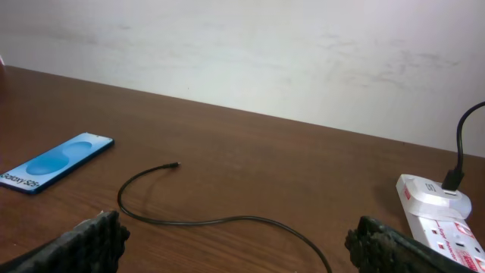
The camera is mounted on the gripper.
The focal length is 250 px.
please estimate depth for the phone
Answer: ~36cm.
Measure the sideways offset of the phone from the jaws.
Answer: 31cm left.
